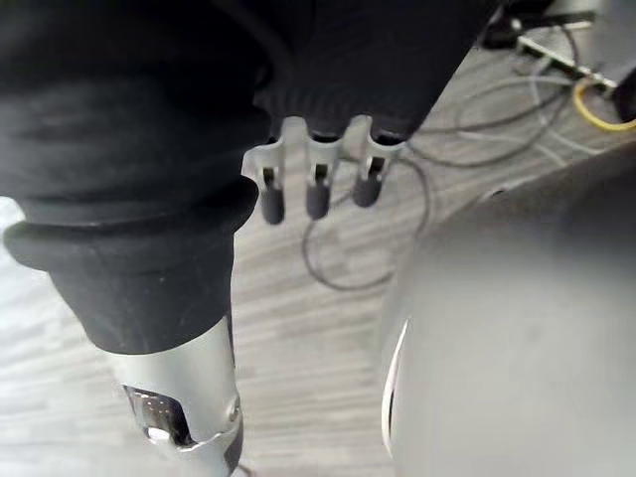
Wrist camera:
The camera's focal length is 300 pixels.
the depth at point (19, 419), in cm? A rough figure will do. 102 cm
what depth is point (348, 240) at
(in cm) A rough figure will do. 63 cm
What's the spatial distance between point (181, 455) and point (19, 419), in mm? 1456 mm
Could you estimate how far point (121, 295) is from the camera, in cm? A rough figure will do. 6 cm
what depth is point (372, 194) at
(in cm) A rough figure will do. 16 cm
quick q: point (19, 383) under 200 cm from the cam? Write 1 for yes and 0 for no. 1
